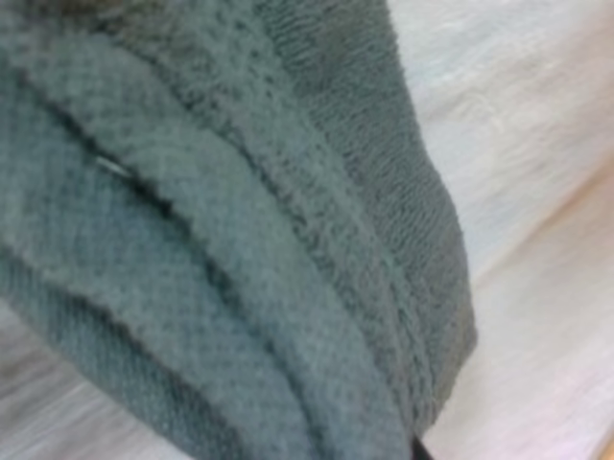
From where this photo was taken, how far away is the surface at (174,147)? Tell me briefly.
Looks like 9.0 centimetres.

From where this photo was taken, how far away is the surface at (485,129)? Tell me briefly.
Looks like 21.0 centimetres.

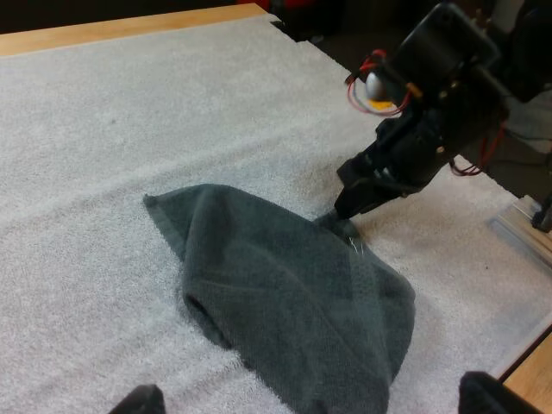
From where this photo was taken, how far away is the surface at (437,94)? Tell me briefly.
Looks like 39.9 centimetres.

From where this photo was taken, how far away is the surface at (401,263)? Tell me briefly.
Looks like 53.6 centimetres.

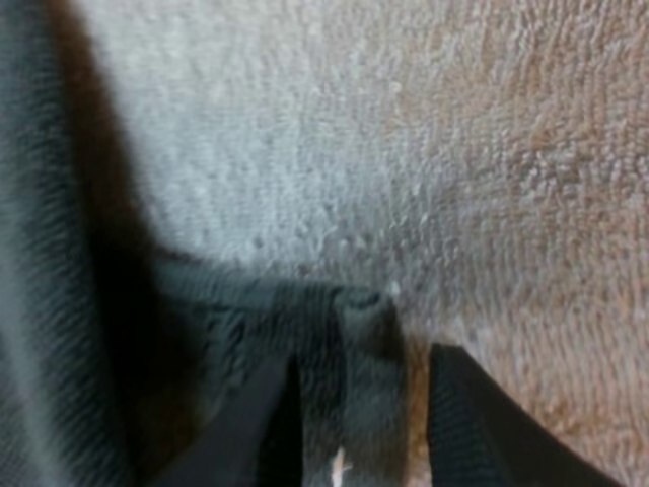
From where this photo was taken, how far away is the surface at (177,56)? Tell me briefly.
Looks like 14.8 centimetres.

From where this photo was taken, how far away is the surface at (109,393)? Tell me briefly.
Looks like 15.1 centimetres.

